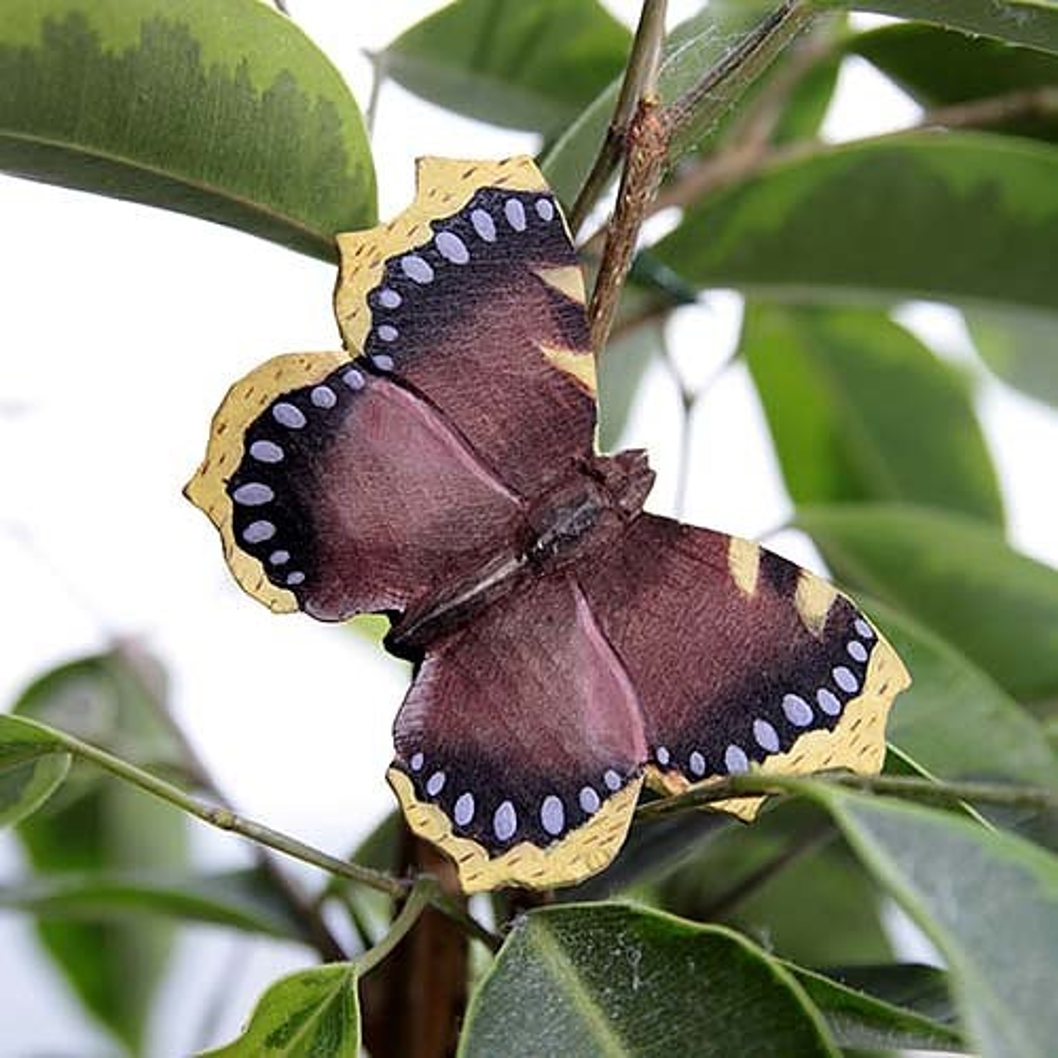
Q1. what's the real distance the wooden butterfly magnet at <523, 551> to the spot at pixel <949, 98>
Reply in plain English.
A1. I get 20.2 centimeters.

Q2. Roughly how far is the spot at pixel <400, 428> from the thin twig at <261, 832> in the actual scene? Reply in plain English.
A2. They're about 5.2 centimeters apart.

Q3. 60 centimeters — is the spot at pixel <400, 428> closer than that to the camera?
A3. yes

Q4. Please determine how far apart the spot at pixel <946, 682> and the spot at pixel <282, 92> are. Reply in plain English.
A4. Just about 12.8 centimeters.

